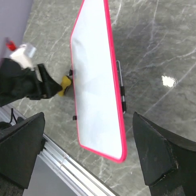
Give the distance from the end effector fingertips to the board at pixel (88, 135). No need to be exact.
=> 242 millimeters.
